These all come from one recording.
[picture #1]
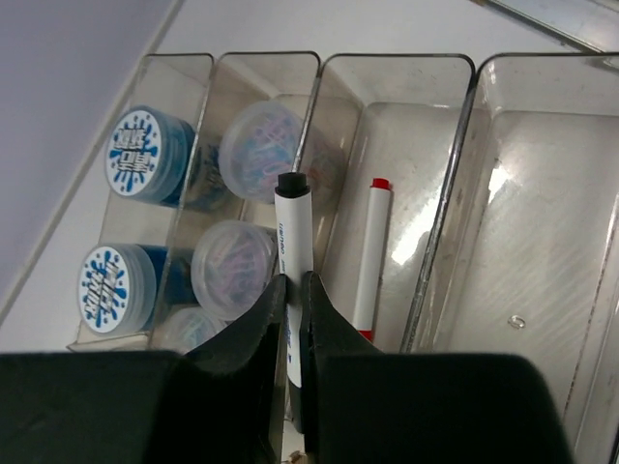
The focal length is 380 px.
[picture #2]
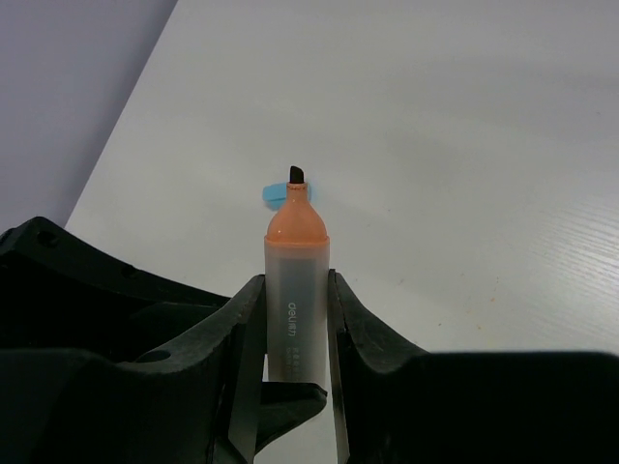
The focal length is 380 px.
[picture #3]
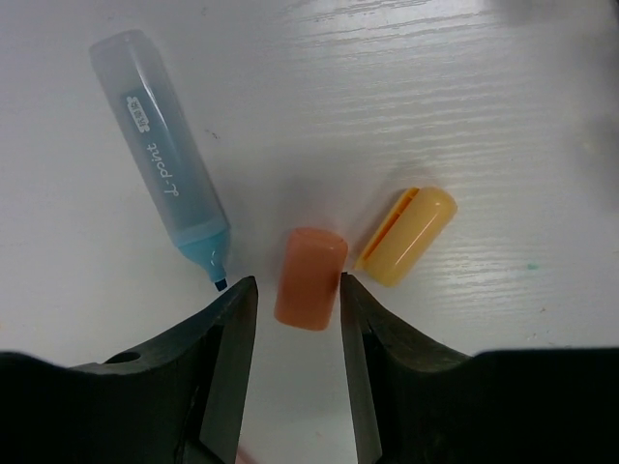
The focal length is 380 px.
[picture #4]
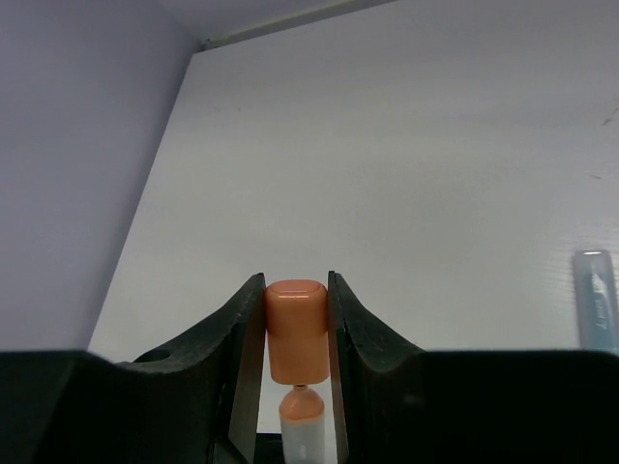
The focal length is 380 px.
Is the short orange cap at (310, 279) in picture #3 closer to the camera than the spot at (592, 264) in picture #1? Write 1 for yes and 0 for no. 1
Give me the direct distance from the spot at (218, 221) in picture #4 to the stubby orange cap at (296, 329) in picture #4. Approximately 41.7 centimetres
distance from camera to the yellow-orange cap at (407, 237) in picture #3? Approximately 14.1 centimetres
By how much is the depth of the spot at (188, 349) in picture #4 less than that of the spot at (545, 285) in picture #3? 8.3 centimetres
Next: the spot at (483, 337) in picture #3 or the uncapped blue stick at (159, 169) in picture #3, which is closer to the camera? The uncapped blue stick at (159, 169) in picture #3
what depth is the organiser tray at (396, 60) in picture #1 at Approximately 18.3 centimetres
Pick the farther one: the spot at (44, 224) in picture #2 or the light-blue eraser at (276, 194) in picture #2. The light-blue eraser at (276, 194) in picture #2
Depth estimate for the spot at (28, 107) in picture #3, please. Approximately 15.4 centimetres
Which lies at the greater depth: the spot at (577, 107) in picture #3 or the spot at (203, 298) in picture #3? The spot at (203, 298) in picture #3
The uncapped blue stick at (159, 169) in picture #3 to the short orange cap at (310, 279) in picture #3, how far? Approximately 7.2 centimetres
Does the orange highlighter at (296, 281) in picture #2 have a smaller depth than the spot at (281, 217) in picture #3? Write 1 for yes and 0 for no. 1
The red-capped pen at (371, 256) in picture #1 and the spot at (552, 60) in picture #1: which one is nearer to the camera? The spot at (552, 60) in picture #1
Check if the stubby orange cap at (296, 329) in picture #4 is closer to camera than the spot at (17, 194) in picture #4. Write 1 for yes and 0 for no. 1
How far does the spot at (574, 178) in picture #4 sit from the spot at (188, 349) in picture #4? Approximately 34.8 centimetres
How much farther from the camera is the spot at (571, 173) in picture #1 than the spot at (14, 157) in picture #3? 3.2 centimetres
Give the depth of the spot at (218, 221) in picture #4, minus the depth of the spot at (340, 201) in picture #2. 19.3 centimetres
